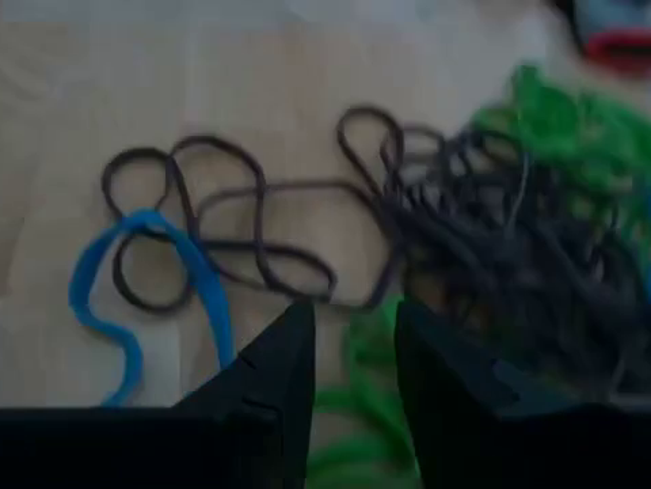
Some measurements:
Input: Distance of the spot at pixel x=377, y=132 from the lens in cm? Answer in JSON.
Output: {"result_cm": 18.3}
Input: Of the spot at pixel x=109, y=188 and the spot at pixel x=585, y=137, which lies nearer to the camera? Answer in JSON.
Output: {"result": "spot at pixel x=109, y=188"}
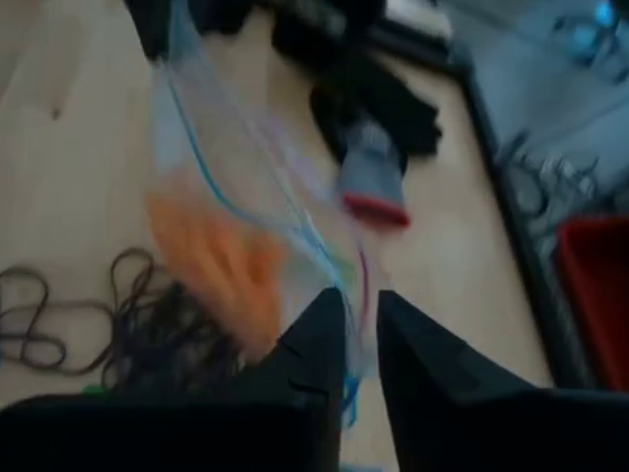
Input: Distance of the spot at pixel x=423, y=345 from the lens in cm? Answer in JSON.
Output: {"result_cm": 7.3}
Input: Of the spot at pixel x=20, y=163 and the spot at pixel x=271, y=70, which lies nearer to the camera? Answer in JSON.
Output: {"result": "spot at pixel x=20, y=163"}
